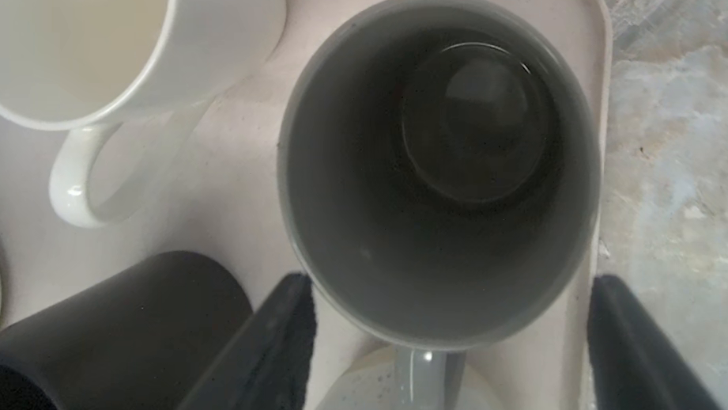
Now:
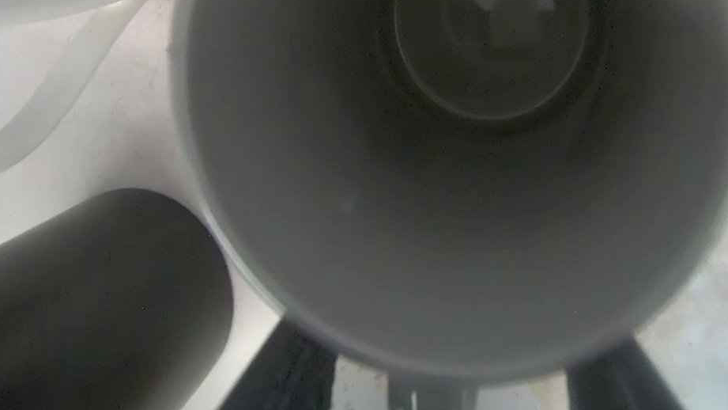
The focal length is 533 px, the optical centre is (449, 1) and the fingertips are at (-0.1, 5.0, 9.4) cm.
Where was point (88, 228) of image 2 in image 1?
[153, 277]
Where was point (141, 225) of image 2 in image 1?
[187, 281]
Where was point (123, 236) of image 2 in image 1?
[175, 289]
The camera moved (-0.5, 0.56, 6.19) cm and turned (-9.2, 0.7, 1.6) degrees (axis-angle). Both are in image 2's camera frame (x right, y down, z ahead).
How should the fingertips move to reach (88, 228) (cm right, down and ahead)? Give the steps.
Match in image 1: (153, 277)
Lens distortion: small
Corrected for the turn = (153, 277) rotated by (9.2, -0.7, -1.6) degrees = (171, 185)
Shift in x = 171 − 88 = 83 px
Pixels from centre = 171 − 449 = -278 px
Depth = (focal length × move right − pixels from centre × move ahead) ÷ shift = (533 × (-0.5) − (-278) × 6.19) ÷ 83 = (-266.5 − (-1720.82)) ÷ 83 = 1454.32 ÷ 83 = 17.5 cm
Right of the camera ≈ -11.8 cm
Down from the camera ≈ 7.0 cm
Offset = (right, down, depth) − fingertips = (-11.8, 7.0, 17.5) − (-0.1, 5.0, 9.4) = (-11.7, 2.0, 8.1) cm
Would the fingertips close on that exact spot? no
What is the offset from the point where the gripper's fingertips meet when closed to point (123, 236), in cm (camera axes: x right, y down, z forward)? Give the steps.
Match in image 1: (175, 289)
Lens distortion: small
Corrected for the turn = (175, 289) rotated by (9.2, -0.7, -1.6) degrees = (193, 195)
Shift in x = 193 − 123 = 70 px
Pixels from centre = 193 − 449 = -256 px
Depth = (focal length × move right − pixels from centre × move ahead) ÷ shift = (533 × (-0.5) − (-256) × 6.19) ÷ 70 = (-266.5 − (-1584.64)) ÷ 70 = 1318.14 ÷ 70 = 18.8 cm
Right of the camera ≈ -11.5 cm
Down from the camera ≈ 7.7 cm
Offset = (right, down, depth) − fingertips = (-11.5, 7.7, 18.8) − (-0.1, 5.0, 9.4) = (-11.4, 2.7, 9.4) cm
Would the fingertips close on that exact spot? no
